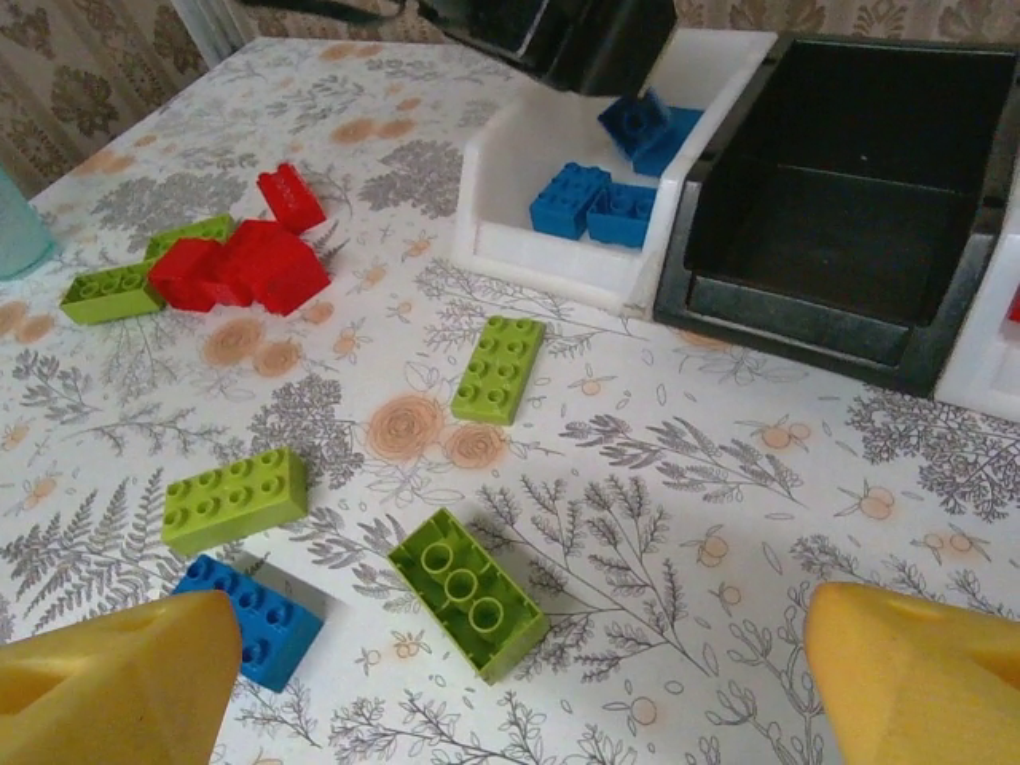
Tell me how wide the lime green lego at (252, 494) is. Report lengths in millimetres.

35mm

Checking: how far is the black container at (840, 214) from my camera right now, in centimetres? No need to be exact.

35cm

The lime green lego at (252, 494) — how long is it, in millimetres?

68mm

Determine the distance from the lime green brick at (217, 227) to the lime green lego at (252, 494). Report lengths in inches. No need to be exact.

10in

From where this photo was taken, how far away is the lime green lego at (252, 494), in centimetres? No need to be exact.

29cm

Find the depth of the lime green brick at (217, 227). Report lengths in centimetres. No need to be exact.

46cm

